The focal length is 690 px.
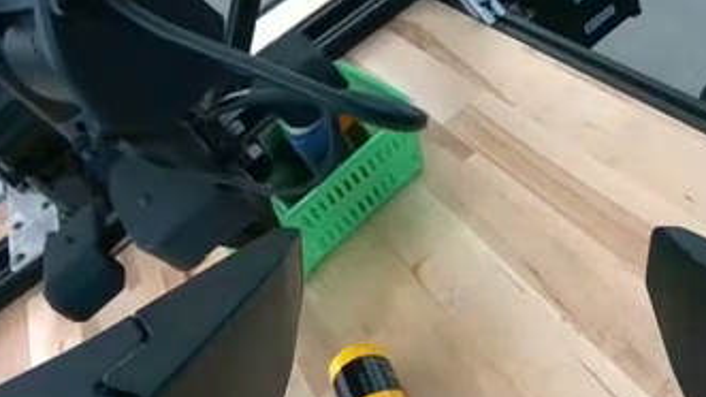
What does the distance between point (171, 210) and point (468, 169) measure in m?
0.230

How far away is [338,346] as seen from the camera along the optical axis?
42.8 cm

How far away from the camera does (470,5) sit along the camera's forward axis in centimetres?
58.0

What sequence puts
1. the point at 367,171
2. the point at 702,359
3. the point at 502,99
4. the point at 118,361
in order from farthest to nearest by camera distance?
the point at 502,99 > the point at 367,171 > the point at 702,359 > the point at 118,361

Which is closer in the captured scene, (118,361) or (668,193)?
(118,361)

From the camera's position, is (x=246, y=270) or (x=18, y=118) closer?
(x=246, y=270)

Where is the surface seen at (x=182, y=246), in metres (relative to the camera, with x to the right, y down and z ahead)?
(-0.074, 0.020, 0.313)

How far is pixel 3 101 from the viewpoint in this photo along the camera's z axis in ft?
1.772

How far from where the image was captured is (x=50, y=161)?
598mm

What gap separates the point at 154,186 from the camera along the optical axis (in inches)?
12.26

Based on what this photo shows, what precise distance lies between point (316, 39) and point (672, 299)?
0.593 meters

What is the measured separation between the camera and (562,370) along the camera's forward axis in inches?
13.67

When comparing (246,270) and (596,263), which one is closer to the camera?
(246,270)

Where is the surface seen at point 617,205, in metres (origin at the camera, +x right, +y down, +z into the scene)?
(0.155, 0.004, 0.393)

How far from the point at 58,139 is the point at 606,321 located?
17.97 inches

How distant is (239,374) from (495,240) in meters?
0.353

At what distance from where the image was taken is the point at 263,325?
3.50 inches

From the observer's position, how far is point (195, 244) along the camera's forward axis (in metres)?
0.317

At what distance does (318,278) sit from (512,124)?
0.171 meters

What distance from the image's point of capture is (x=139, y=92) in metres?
0.257

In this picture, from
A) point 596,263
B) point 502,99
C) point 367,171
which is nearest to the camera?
point 596,263

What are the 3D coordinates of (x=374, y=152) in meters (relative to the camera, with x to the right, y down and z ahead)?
(0.015, -0.031, 0.459)

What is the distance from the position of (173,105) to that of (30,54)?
0.057 metres
